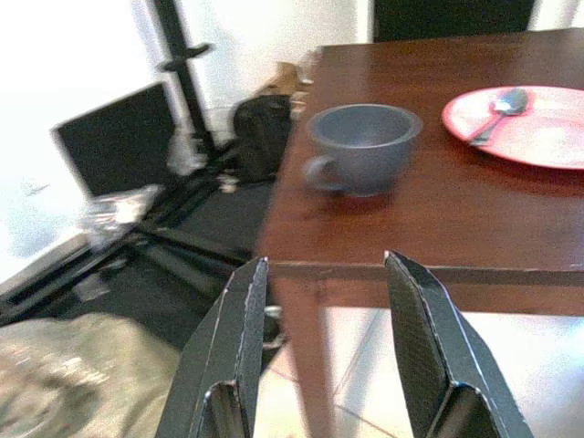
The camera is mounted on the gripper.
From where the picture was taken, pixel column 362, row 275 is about 31.9 centimeters away.
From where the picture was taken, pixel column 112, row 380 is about 55.5 centimeters away.
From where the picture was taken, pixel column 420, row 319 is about 8.0 centimeters away.
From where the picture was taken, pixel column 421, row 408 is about 7.7 centimeters away.
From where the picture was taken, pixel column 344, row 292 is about 34.4 centimeters away.
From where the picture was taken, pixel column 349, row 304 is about 35.7 centimeters away.
